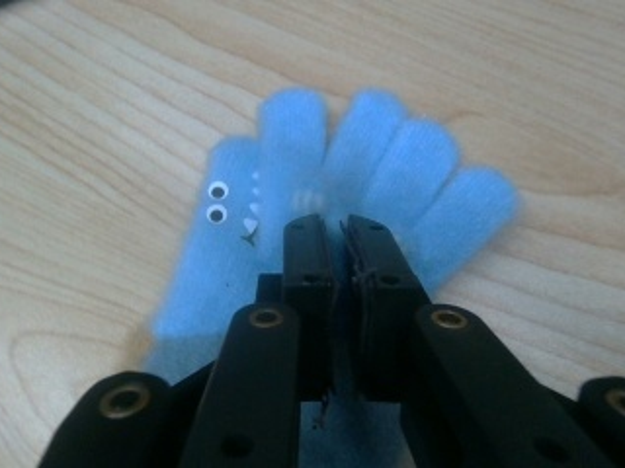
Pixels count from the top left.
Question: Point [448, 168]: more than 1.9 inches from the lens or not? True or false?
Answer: true

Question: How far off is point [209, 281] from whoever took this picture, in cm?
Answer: 9.4 centimeters

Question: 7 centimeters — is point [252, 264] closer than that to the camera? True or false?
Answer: false

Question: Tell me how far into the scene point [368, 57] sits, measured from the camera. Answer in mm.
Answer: 150 millimeters

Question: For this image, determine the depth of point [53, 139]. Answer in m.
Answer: 0.131 meters

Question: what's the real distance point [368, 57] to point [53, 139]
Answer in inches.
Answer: 4.3 inches

